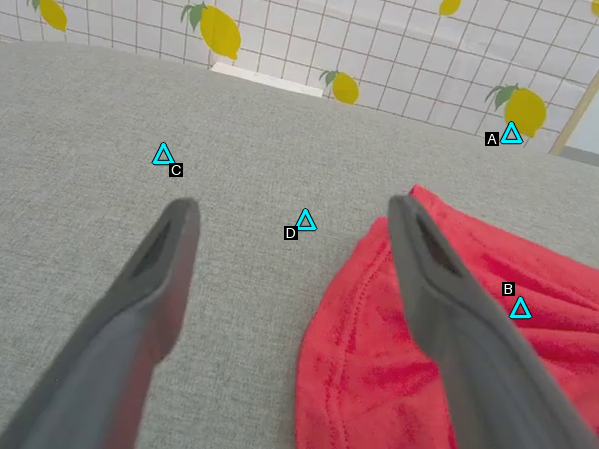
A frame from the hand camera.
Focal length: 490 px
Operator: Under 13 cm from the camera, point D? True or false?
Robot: False
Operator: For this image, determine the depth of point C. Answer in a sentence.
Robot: It's 29.3 cm away.
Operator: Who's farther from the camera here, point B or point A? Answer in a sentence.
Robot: Point A, it's more distant.
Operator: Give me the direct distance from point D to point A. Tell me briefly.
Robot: ~78.2 cm
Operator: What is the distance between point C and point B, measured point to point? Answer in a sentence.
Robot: The distance is about 21.5 cm.
